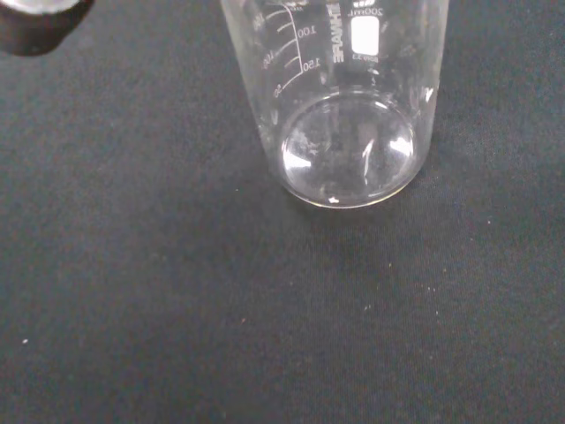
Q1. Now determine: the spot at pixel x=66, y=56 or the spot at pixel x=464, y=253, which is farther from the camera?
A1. The spot at pixel x=66, y=56

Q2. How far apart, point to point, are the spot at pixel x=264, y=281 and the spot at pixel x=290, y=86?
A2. About 7.1 cm

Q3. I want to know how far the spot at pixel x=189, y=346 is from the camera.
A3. About 18.1 cm

